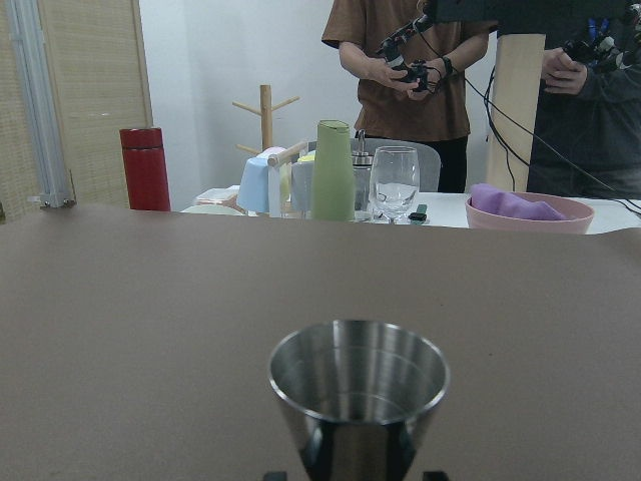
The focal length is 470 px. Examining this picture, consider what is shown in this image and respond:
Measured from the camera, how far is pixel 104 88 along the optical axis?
1.622 metres

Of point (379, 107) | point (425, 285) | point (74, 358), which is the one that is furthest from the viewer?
point (379, 107)

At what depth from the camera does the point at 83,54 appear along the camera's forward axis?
1526 millimetres

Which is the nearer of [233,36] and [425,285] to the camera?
[425,285]

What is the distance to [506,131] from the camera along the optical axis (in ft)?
3.683

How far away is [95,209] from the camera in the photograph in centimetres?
71.8

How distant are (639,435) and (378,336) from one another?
8.30 inches

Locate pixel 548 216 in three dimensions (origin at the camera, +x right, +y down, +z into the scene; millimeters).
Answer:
(347, -40, 710)

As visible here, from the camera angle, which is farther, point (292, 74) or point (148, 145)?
point (292, 74)

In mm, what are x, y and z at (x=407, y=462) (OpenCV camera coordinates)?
(25, 63, 133)

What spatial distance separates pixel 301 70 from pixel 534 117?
1.586 m

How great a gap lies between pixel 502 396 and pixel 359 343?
189 millimetres

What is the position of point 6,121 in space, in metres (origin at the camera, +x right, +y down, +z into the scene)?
(-0.808, -0.312, 1.190)

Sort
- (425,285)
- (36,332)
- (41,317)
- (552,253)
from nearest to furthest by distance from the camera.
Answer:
(36,332), (41,317), (425,285), (552,253)

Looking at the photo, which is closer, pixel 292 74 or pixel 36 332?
pixel 36 332

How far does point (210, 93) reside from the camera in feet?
8.359

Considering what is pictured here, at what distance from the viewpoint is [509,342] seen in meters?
0.352

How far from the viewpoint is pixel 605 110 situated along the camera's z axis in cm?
135.0

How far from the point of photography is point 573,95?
4.327 feet

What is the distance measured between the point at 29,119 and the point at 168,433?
0.619 m

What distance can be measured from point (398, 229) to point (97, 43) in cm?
144.0

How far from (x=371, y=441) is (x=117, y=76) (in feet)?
6.021

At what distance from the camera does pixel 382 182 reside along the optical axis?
699mm
